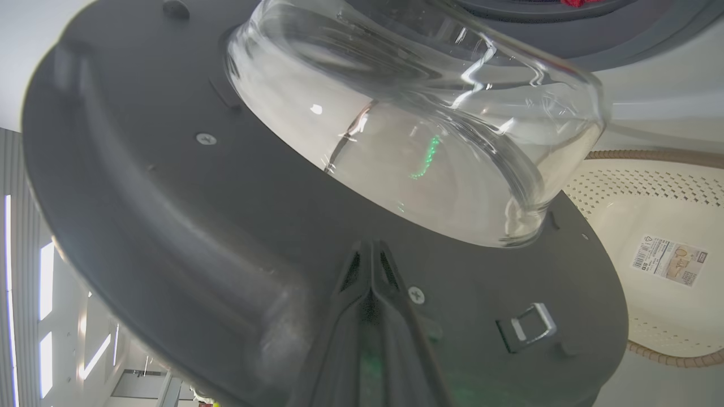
For pixel (649, 300) and pixel (641, 108), whose distance to the camera is larger? -> pixel (649, 300)
I want to know how far pixel (640, 34) is from the camera. Report lengths in centimetres. -> 20.2
State how much farther from the camera pixel (664, 170) is than pixel (616, 59). Report lengths in centimetres. -> 12.1
Of pixel (651, 181) and pixel (620, 193), which sits deeper in the scene? -> pixel (620, 193)
